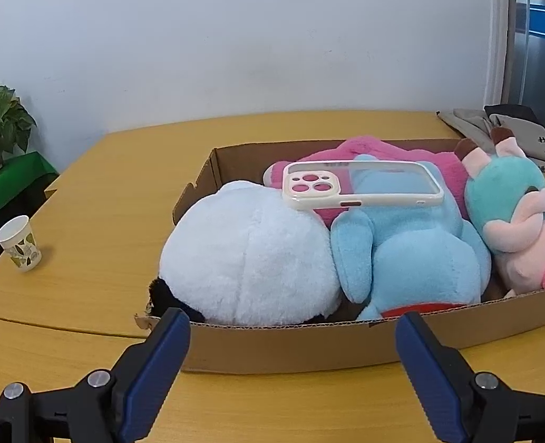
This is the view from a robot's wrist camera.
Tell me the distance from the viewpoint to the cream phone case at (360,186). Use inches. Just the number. 12.2
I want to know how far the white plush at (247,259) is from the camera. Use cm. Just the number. 25.5
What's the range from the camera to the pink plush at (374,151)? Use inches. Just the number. 15.1
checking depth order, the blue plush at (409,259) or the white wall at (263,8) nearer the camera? blue plush
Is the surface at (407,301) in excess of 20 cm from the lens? Yes
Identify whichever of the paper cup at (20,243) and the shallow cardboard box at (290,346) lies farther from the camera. paper cup
